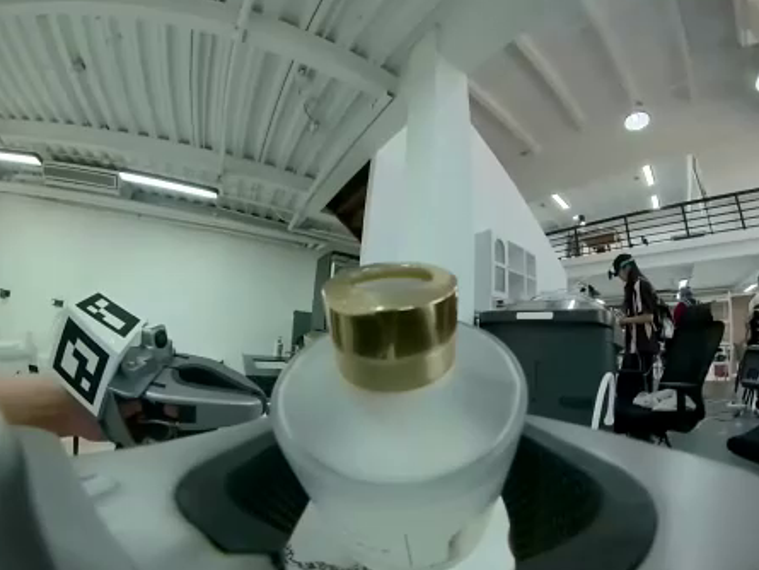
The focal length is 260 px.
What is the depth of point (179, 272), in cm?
267.0
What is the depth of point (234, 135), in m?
1.710
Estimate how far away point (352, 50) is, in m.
1.096
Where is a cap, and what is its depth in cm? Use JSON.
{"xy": [389, 325], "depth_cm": 6.2}
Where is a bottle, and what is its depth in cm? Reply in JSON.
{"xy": [394, 442], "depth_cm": 6.5}
